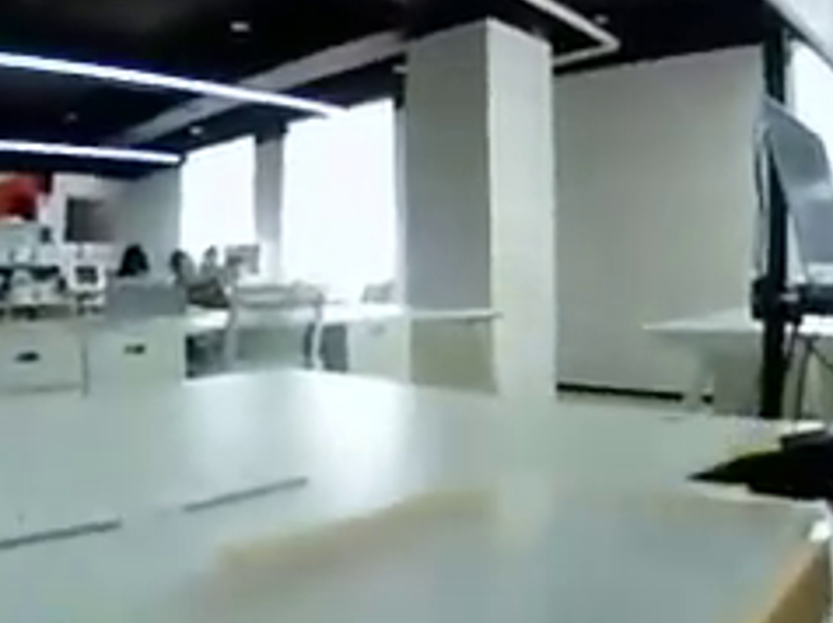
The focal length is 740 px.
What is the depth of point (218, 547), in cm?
42.5
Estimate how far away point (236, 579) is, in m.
0.201
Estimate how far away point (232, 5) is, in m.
4.261
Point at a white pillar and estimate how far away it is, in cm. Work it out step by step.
Pixel: (477, 85)
Edge pixels: (404, 208), (551, 208)
Span in the image = 551 − 404 = 147 px
Real span ≈ 98.0 cm
Distance = focal length × real span ÷ span in the image = 740 × 98.0 ÷ 147 = 493.3 cm
